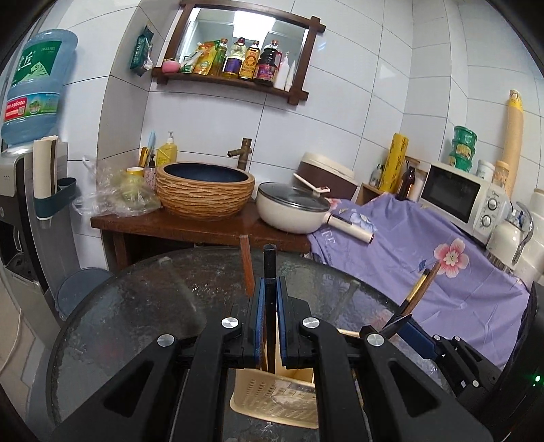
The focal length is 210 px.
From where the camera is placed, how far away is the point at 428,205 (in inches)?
31.84

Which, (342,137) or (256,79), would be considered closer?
(256,79)

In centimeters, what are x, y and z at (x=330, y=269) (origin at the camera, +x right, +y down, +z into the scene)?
(17.9, 12.1, 60.8)

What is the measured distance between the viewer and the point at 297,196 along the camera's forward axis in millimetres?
774

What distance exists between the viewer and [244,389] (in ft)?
0.513

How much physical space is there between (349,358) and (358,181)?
1292mm

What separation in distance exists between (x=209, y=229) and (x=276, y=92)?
70.7 cm

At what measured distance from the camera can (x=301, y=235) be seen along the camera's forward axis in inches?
30.46

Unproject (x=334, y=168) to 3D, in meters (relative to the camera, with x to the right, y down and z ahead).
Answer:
(0.288, -0.277, 0.898)

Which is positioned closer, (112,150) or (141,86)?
(112,150)

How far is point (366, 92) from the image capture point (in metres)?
0.948

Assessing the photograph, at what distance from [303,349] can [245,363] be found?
2.2 centimetres

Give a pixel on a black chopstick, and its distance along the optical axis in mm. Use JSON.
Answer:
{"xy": [270, 265], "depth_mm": 119}

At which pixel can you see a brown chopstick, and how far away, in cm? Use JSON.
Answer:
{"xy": [246, 265], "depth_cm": 17.0}

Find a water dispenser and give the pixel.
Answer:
(30,102)

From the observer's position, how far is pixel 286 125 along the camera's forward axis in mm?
976

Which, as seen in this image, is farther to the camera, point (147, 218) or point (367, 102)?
point (367, 102)

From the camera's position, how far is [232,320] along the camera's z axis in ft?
0.254

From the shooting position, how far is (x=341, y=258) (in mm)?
724

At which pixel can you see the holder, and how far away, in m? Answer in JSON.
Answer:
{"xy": [272, 401], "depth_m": 0.157}

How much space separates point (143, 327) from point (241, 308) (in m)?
0.312
